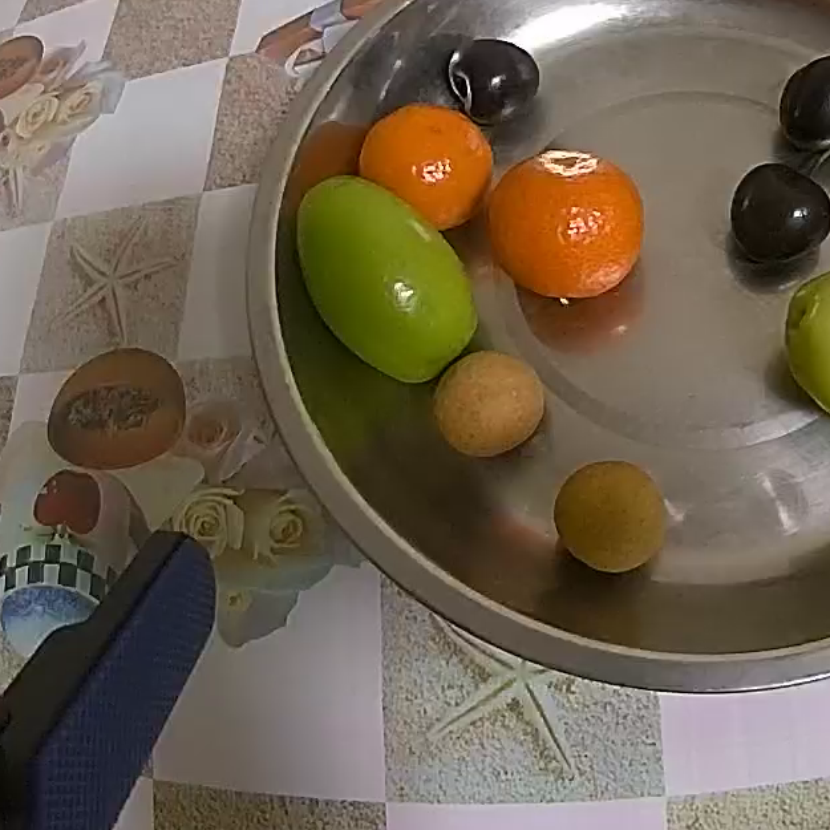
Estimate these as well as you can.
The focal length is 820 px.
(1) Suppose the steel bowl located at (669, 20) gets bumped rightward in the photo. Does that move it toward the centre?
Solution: No.
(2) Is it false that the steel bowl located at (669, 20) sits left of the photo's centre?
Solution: Yes.
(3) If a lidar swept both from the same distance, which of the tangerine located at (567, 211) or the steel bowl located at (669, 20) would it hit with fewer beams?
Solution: The tangerine.
